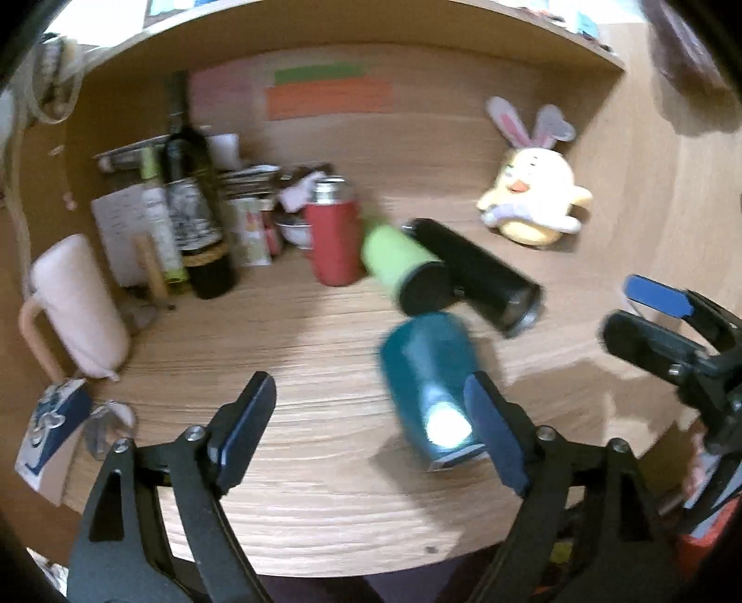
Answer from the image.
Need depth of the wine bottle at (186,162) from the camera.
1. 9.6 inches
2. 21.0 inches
1.
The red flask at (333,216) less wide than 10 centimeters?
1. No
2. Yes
2.
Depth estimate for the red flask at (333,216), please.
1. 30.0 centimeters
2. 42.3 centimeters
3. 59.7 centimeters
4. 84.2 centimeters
1.
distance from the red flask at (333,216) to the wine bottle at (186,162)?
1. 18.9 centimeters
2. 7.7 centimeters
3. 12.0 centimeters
1.
